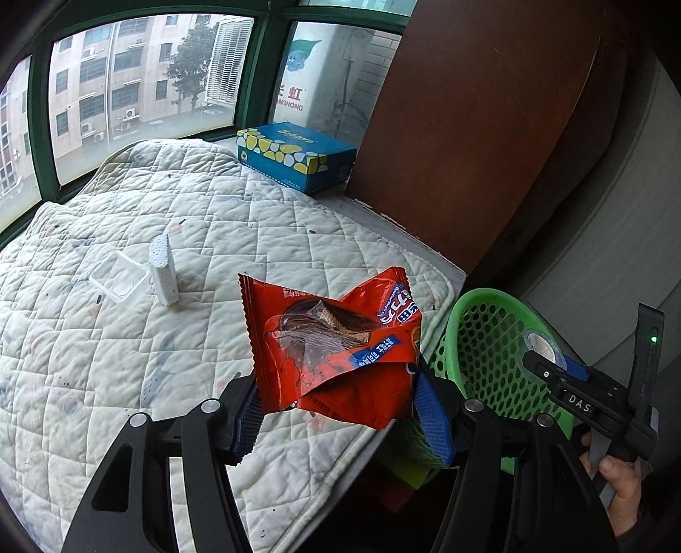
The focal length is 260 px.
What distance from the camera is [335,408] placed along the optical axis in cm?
9.6

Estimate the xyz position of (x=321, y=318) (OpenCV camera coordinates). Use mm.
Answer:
(-8, 13, 113)

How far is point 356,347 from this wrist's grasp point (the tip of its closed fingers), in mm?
31

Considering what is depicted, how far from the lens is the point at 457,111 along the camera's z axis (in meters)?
0.31

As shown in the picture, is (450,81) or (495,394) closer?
(450,81)

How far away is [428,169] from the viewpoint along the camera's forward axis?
397 millimetres

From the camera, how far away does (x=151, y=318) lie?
0.24 metres

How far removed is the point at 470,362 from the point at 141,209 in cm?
66.8

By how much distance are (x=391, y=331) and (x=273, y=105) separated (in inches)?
34.32

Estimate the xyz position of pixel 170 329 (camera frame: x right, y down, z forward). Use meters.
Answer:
(-0.186, 0.044, 0.243)

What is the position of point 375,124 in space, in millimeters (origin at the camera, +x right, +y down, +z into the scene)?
(64, -298, 403)

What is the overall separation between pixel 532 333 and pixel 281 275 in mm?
311

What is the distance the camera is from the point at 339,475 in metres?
0.20

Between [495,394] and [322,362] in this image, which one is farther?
[495,394]

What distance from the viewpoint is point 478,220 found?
0.39 metres

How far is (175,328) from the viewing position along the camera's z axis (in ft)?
0.81

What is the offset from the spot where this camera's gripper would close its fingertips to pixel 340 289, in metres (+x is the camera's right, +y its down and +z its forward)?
(0.001, -0.035, 0.213)

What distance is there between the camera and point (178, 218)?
356 mm

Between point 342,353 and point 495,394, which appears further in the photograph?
point 495,394

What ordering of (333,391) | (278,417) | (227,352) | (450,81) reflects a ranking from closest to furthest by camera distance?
(333,391), (278,417), (227,352), (450,81)

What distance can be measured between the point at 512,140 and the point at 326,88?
0.79 meters

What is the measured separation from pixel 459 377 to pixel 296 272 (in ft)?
0.78

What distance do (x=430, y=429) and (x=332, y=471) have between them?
0.547 feet

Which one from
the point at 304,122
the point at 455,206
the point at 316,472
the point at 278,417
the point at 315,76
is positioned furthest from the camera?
the point at 304,122

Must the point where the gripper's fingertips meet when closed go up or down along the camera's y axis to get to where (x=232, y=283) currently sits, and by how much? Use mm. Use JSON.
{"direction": "up", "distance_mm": 42}

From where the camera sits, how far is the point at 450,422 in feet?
0.23

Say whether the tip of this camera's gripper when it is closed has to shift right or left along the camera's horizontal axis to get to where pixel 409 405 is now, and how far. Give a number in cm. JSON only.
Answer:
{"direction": "right", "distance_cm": 3.0}
